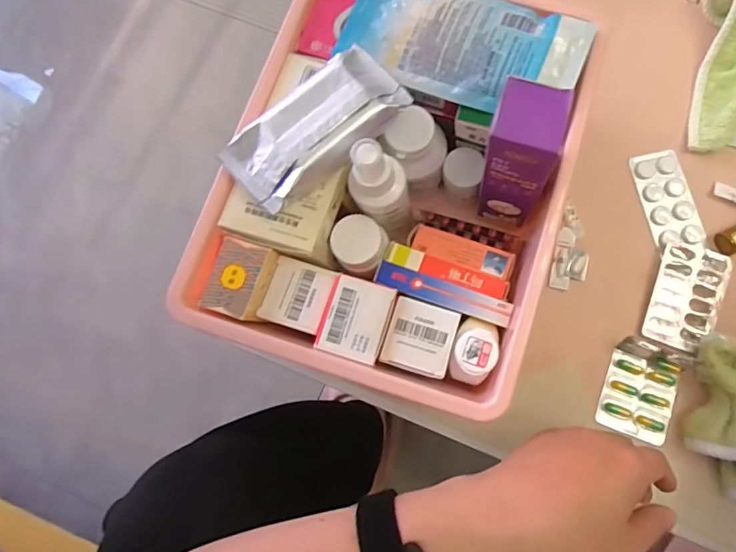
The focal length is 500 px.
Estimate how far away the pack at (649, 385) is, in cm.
40.1
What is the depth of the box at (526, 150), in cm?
34.5
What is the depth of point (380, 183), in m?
0.355
